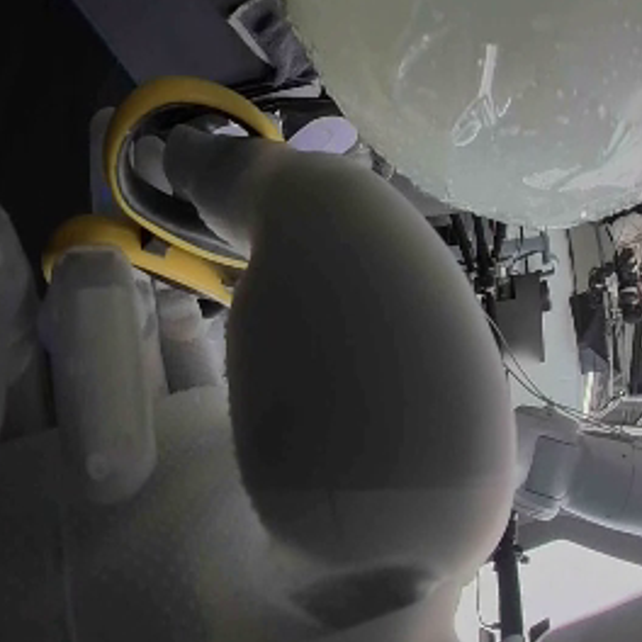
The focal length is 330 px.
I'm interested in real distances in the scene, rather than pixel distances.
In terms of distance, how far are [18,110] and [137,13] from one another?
31.2cm

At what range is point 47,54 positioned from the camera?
31.7cm

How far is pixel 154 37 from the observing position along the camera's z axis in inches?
8.20

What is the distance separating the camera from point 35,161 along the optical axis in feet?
1.11

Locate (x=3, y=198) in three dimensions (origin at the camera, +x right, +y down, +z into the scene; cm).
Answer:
(-42.6, -11.5, 28.8)

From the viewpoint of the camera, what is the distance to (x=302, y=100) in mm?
319

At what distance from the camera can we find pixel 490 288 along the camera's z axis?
910mm

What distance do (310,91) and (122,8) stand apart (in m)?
0.20

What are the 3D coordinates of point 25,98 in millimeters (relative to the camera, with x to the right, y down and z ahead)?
(-428, -251, 296)

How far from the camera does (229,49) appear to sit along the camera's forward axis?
248 millimetres

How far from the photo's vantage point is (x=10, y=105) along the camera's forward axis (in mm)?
271

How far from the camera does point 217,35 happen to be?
0.749 feet

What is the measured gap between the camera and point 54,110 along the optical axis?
36.0cm

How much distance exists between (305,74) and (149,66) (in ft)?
0.52

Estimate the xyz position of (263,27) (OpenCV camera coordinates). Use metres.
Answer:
(-0.039, -0.197, 0.227)

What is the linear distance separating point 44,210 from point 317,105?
437mm
